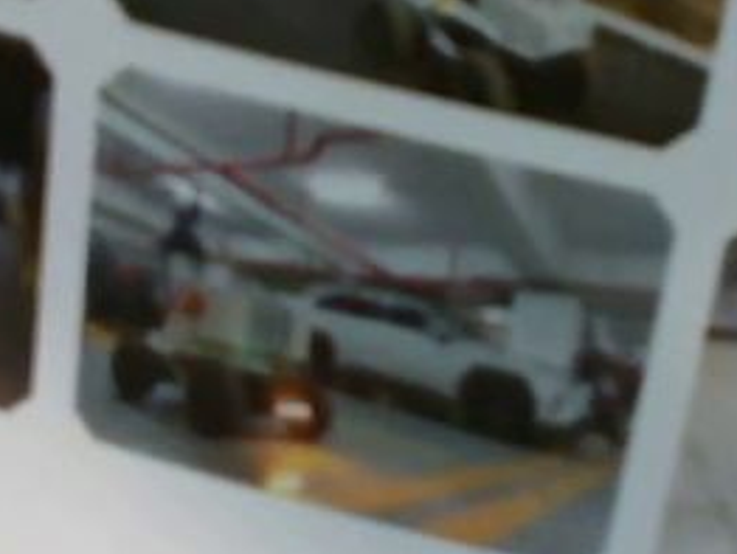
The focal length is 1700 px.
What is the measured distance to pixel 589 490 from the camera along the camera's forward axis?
4.72 inches

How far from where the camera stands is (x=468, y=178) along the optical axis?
11.6 cm

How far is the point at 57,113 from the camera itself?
0.12m

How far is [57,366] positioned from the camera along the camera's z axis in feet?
0.43

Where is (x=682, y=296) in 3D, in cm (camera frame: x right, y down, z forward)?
(2.1, 0.1, 11.4)

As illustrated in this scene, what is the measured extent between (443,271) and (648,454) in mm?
19

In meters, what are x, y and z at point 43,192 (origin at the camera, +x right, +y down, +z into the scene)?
(-0.023, -0.006, 0.128)

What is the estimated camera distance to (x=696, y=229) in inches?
4.43

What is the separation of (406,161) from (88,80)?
0.078 feet

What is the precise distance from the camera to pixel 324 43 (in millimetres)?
117

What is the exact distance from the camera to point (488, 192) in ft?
0.38

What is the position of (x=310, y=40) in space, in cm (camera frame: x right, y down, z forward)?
(-0.4, -1.6, 11.7)

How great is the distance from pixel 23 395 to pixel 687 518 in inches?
2.01

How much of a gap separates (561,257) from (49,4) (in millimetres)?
40

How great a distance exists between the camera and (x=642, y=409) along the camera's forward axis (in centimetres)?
11.7

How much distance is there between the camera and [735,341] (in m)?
0.11
